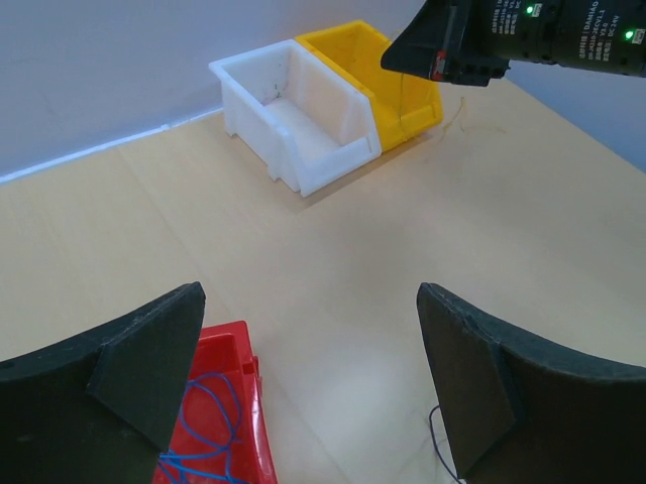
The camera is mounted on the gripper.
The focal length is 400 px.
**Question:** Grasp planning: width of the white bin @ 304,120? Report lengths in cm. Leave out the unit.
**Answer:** 15.5

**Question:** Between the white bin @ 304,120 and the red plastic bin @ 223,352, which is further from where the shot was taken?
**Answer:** white bin

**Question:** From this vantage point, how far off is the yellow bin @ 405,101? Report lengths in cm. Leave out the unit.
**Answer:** 54.1

